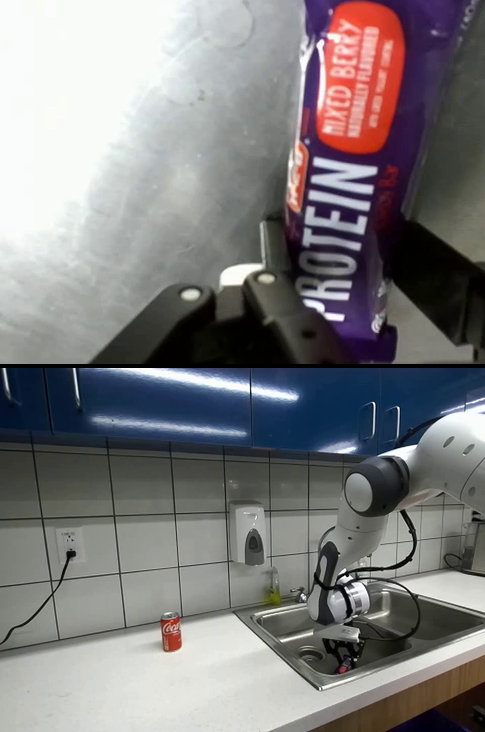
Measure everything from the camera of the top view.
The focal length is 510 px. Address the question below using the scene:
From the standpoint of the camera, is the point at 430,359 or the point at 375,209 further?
the point at 430,359

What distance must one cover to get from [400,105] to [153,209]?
0.088 meters

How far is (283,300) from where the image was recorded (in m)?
0.112

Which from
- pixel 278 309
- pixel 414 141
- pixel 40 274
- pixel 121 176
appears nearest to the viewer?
pixel 278 309

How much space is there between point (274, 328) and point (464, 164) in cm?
8.8

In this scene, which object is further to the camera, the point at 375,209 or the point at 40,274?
the point at 40,274

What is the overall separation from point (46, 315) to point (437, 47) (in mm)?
163

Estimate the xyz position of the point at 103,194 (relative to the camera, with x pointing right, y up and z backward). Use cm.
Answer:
(-4.6, -0.4, -17.1)

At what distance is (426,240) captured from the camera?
0.472 ft

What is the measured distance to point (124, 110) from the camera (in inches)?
6.14

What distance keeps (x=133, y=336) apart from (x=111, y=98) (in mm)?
78

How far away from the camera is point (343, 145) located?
13.0 centimetres

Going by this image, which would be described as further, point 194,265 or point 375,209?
point 194,265

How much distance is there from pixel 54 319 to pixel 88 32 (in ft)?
0.361

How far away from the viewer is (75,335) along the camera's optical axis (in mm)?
196

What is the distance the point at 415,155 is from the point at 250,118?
49mm

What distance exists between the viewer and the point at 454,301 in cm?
13.0

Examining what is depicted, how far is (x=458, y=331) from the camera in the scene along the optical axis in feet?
0.426

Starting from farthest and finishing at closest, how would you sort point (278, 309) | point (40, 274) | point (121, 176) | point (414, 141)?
point (40, 274)
point (121, 176)
point (414, 141)
point (278, 309)

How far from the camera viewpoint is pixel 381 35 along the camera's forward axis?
0.116m

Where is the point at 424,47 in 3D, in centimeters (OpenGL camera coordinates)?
(4.2, 3.1, -11.7)

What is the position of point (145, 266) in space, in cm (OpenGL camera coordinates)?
(-3.5, -3.0, -18.2)

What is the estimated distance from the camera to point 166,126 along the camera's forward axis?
0.157 metres
